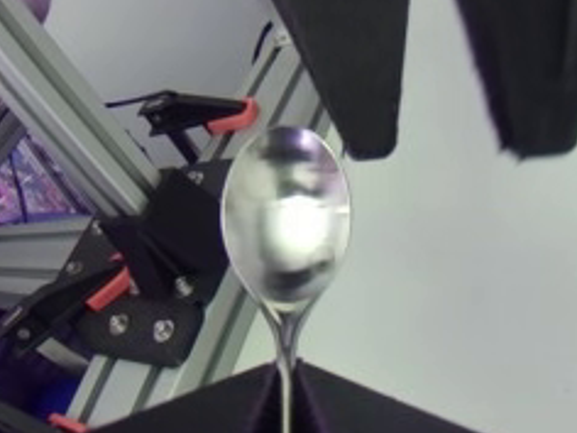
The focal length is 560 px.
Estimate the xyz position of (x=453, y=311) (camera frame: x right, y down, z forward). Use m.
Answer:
(0.088, 0.051, 0.284)

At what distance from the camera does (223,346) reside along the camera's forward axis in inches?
12.66

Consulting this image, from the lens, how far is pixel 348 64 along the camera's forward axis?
0.140m

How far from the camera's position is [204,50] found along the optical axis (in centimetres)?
144.1

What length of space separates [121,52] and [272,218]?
1.388 m

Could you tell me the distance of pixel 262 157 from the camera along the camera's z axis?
0.351 ft

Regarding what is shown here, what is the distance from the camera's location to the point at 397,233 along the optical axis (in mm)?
340

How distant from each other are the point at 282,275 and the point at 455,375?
0.188m

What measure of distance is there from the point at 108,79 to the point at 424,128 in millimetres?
1182

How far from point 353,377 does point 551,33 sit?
0.250 m

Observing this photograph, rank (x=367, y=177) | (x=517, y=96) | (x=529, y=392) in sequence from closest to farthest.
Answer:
(x=517, y=96) < (x=529, y=392) < (x=367, y=177)

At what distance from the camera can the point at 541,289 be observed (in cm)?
26.7

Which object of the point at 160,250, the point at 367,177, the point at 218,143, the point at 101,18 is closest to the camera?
the point at 160,250

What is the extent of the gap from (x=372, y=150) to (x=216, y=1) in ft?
4.500

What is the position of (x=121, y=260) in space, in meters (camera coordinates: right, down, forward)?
(-0.109, 0.028, 0.352)

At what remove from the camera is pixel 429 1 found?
0.520m

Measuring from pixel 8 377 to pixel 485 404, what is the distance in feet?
2.411

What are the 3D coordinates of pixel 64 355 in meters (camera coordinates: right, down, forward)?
(-0.165, 0.102, 0.377)

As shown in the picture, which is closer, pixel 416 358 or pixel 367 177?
pixel 416 358

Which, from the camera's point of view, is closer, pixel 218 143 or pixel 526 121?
pixel 526 121

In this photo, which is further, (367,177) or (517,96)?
(367,177)

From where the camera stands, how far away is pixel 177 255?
31.1 cm

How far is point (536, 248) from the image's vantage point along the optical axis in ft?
0.934
